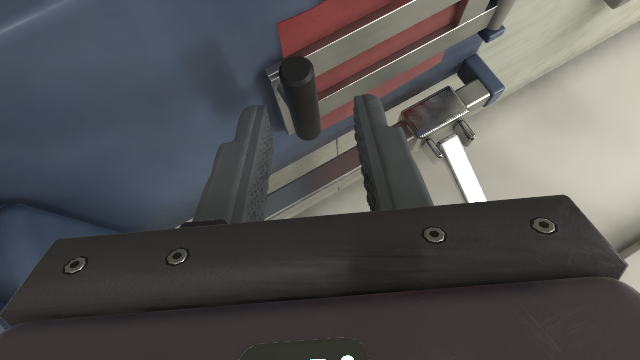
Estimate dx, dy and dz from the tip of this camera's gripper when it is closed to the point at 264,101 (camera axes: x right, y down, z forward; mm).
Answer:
(-29, -20, 57)

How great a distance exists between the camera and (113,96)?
6.18 inches

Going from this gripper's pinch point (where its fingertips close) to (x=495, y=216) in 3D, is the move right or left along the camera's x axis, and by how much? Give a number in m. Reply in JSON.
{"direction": "right", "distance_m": 0.038}

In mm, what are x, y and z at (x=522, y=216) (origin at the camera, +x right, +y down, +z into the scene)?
(40, 7, 73)

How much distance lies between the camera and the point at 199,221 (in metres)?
0.10

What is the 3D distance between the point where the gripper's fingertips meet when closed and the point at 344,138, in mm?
266

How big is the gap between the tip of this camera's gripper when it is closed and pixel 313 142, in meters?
0.15

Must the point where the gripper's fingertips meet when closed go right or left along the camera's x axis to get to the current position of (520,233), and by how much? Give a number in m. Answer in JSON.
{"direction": "right", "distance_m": 0.041}

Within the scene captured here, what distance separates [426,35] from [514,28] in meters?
0.22

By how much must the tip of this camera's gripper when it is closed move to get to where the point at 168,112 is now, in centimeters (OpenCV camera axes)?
(-7.2, -0.8, 2.2)

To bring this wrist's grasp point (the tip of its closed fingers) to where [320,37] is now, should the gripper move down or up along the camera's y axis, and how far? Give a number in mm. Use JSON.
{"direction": "up", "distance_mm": 48}

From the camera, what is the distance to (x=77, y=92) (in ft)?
0.48

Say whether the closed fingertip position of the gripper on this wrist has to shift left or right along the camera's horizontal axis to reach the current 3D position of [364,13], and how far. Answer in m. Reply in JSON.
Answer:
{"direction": "right", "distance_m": 0.027}

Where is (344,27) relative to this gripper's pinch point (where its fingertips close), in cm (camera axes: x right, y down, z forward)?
(1.6, -5.4, 3.3)

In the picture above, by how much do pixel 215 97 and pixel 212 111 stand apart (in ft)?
0.04

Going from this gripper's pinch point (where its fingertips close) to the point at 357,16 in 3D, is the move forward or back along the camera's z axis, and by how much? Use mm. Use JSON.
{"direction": "forward", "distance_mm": 32}

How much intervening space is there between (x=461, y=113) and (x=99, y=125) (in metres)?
0.25

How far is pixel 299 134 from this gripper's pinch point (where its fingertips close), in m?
0.03

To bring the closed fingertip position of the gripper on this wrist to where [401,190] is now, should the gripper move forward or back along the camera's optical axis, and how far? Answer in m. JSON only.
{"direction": "back", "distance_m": 0.060}

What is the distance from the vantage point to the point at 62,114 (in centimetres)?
15.1
